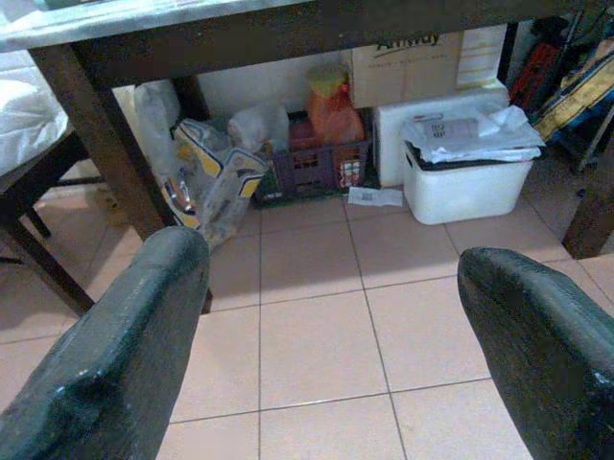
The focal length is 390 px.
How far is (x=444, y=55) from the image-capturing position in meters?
1.02

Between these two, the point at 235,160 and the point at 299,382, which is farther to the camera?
the point at 235,160

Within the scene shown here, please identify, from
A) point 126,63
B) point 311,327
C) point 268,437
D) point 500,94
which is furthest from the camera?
point 500,94

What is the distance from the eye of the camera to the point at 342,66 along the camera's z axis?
109.7 centimetres

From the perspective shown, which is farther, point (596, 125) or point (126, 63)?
point (596, 125)

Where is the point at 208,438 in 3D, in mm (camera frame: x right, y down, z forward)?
(-207, 423, 786)

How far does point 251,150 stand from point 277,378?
0.63m

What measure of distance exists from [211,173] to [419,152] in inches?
21.25

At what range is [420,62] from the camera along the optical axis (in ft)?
3.36

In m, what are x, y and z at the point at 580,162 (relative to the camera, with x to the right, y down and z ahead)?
(0.819, -0.205, 1.175)

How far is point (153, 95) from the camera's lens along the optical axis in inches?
40.05

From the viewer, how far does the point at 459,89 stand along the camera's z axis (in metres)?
1.10

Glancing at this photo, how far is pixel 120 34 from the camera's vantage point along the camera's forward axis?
0.55 metres

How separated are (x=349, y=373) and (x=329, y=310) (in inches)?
6.39

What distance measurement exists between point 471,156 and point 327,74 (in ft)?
1.49

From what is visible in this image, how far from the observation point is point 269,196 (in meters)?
1.26

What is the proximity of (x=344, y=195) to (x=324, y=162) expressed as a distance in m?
0.13

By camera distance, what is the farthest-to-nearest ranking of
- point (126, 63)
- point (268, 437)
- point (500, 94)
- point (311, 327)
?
point (500, 94)
point (311, 327)
point (268, 437)
point (126, 63)

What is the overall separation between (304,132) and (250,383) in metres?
0.71

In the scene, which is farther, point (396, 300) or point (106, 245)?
point (106, 245)

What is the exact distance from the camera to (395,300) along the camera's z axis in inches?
37.48

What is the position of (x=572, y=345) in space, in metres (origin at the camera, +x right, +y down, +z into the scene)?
(0.042, 0.018, 0.062)

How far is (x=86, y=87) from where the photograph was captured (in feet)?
1.91
